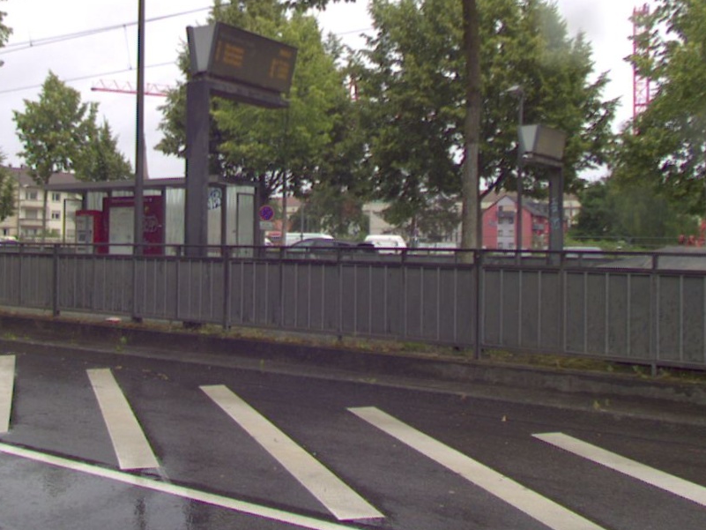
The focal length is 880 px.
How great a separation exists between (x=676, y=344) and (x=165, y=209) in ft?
68.9

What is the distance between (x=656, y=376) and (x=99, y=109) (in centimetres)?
2417

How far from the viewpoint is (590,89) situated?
32.8 m

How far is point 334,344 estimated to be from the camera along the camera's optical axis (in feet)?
28.7

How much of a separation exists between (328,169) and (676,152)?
487 inches

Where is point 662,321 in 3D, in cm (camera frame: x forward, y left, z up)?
(735, -233, -41)

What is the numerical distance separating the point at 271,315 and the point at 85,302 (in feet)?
9.50

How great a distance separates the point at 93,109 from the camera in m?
28.0

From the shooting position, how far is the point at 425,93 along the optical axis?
30909mm

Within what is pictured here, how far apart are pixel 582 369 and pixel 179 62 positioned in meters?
32.0

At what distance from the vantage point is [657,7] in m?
18.3

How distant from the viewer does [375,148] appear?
107 feet

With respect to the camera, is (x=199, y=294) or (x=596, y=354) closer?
(x=596, y=354)

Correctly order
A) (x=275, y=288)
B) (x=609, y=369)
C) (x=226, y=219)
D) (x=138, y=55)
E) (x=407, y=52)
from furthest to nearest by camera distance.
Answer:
(x=407, y=52), (x=226, y=219), (x=138, y=55), (x=275, y=288), (x=609, y=369)

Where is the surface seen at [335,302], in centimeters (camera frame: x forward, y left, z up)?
(884, 19, -35)

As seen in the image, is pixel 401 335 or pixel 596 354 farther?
pixel 401 335

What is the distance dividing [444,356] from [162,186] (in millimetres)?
17161

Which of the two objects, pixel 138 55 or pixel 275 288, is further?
pixel 138 55

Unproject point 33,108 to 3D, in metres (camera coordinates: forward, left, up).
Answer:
(26.82, 10.20, 4.85)

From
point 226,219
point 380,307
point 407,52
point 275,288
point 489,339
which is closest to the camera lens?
point 489,339

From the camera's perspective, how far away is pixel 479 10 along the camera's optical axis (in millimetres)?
8523

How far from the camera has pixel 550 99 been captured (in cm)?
2990

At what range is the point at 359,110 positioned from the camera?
33636mm
